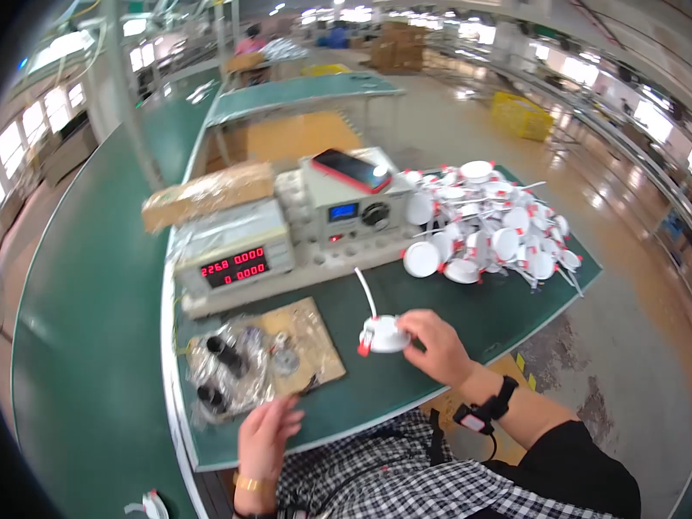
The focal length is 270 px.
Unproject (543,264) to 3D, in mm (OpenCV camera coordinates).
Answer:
(486, 12, 524)

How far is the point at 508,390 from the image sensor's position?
296mm

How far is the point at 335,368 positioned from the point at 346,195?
1.024ft

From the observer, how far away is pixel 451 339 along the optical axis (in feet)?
1.069

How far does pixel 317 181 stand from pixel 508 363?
1.249 meters

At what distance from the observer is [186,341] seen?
1.501 feet

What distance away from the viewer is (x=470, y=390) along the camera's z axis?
1.045 ft

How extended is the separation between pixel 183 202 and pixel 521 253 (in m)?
0.726

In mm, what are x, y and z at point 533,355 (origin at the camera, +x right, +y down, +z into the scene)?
(1003, 533, 1113)

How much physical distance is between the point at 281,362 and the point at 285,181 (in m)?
0.494

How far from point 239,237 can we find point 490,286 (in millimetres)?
514

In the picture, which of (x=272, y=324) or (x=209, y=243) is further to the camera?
(x=272, y=324)

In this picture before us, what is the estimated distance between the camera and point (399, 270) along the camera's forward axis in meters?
0.565

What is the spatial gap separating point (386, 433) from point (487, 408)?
0.803 ft

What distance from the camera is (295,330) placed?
18.63 inches

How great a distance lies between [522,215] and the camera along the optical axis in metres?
0.509

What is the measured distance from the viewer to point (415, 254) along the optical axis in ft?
1.810

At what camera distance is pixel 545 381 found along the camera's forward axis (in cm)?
101.5

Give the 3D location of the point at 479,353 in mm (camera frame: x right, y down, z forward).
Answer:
(249, 181, 436)

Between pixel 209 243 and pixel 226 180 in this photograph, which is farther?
pixel 226 180
